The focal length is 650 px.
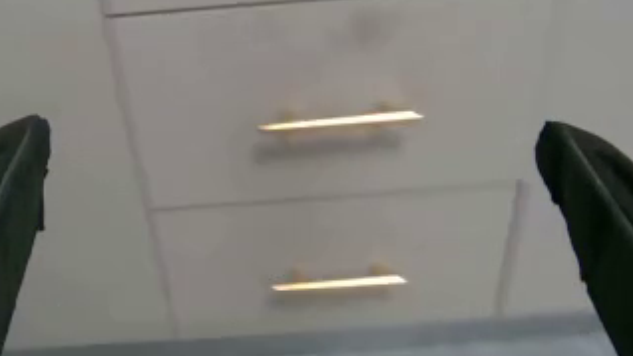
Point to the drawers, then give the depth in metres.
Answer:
[337, 56], 0.642 metres

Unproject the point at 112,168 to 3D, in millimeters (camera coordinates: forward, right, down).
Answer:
(675, -220, -11)

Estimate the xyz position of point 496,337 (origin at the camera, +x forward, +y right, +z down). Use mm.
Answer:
(924, 242, 218)

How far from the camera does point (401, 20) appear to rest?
2.059 ft

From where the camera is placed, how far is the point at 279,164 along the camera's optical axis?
712 mm

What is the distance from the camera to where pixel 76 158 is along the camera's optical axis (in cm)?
66.1

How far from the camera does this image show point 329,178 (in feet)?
2.41

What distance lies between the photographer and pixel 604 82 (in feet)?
2.31

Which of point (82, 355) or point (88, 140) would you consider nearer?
point (88, 140)

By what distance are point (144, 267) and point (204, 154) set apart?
185mm

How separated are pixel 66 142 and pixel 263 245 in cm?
26.7

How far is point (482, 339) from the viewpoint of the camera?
3.026ft

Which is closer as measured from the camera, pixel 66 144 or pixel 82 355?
pixel 66 144

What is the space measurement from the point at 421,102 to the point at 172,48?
26.3 centimetres

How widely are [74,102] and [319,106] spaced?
248mm

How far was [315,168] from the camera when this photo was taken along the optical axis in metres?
0.72

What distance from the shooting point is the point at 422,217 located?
0.79 m

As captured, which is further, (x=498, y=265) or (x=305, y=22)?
(x=498, y=265)
